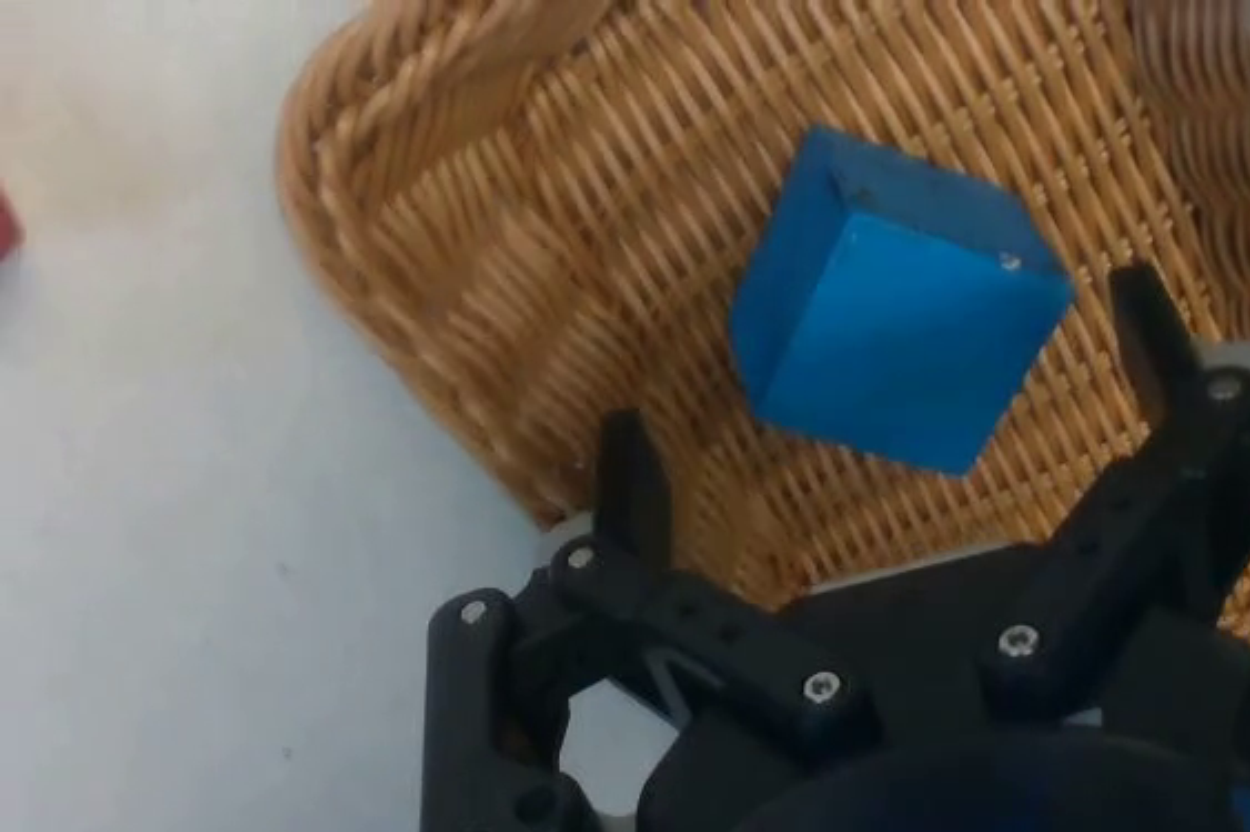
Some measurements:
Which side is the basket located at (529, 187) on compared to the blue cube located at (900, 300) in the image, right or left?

left

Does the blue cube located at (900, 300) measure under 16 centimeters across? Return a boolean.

true

